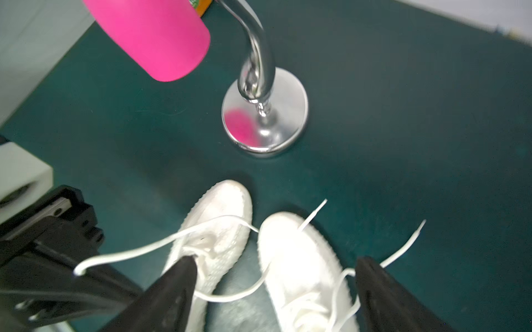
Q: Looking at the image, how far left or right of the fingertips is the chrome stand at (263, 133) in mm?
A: left by 12
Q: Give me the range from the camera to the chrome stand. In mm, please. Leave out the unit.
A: 297
